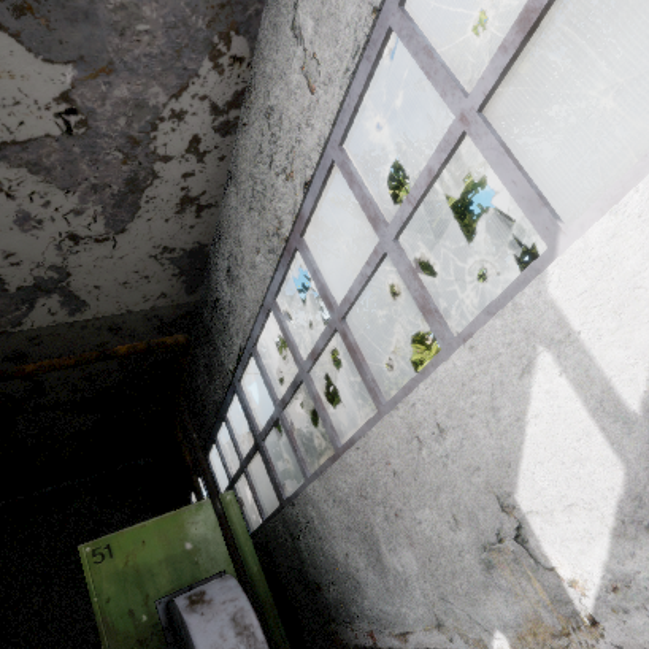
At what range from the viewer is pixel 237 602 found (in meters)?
5.17

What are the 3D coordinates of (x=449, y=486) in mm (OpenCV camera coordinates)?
(1113, 1446, 4415)

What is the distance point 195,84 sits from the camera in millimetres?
6102

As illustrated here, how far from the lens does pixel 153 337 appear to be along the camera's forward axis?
34.2 ft

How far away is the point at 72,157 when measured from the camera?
6.22 m

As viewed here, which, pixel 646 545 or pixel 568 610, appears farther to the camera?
pixel 568 610

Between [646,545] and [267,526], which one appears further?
[267,526]

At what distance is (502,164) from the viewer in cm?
342

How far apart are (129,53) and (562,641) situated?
6.67m

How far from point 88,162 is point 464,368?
5191 mm

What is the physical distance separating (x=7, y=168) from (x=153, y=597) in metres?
5.37

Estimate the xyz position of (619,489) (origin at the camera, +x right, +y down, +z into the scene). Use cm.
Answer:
(180, 101, 303)

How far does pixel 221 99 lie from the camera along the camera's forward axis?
640 cm

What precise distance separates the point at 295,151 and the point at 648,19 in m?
4.32

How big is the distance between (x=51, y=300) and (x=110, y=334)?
1.61m

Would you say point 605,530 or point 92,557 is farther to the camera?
point 92,557

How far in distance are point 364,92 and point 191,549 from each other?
5.75 metres

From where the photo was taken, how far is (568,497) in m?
3.35

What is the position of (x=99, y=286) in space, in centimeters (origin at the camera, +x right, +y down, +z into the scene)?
(-368, -60, 839)

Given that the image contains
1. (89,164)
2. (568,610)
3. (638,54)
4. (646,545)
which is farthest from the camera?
(638,54)

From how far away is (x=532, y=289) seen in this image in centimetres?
333

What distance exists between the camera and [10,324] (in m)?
8.27

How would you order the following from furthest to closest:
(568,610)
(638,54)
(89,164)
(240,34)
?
(638,54), (89,164), (240,34), (568,610)
